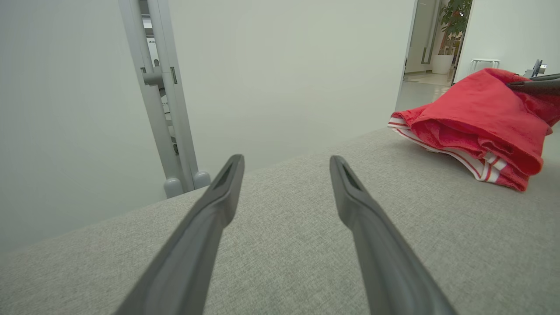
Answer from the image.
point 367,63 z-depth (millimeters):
777
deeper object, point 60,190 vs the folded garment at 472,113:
point 60,190
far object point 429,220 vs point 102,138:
point 102,138
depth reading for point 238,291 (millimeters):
144
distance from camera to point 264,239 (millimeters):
187
